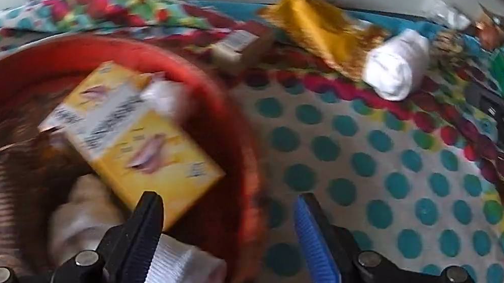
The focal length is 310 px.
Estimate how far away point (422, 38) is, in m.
0.257
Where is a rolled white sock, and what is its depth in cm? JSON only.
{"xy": [397, 64], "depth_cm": 25.0}
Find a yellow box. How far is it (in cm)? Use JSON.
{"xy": [137, 143], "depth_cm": 17.9}
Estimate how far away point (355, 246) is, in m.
0.081
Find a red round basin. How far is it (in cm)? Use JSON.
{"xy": [238, 120], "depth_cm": 21.4}
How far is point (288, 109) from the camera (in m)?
0.274
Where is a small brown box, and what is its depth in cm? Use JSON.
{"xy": [243, 49], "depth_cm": 28.4}
